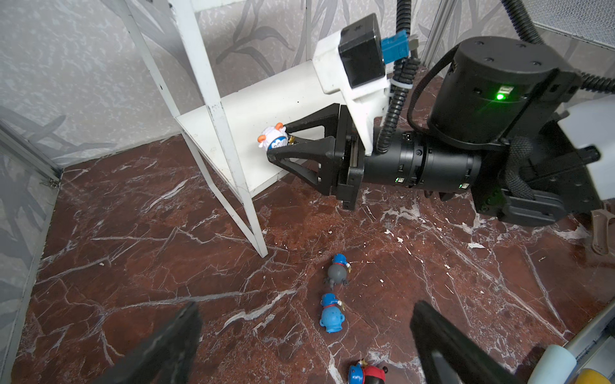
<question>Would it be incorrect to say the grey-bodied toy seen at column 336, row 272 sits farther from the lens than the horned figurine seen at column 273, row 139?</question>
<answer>No</answer>
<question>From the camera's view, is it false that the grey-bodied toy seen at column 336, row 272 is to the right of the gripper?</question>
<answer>No</answer>
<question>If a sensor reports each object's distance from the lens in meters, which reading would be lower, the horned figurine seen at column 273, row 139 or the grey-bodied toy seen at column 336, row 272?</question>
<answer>The horned figurine</answer>
